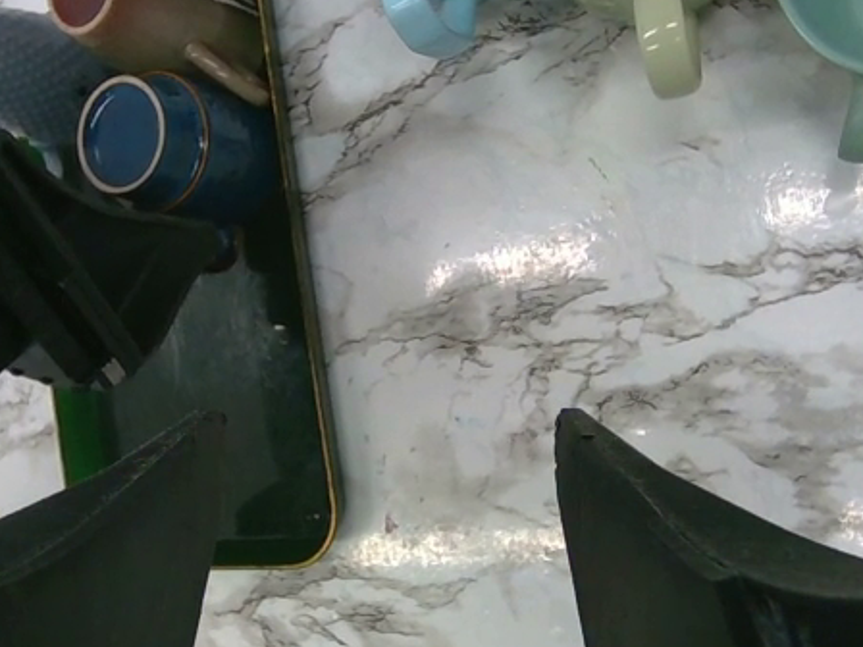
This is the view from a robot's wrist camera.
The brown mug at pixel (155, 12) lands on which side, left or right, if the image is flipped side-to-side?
right

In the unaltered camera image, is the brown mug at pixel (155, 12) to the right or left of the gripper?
left

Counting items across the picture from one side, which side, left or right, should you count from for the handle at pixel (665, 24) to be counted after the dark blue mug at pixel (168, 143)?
left

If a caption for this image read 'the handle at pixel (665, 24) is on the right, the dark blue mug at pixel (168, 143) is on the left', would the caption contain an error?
no

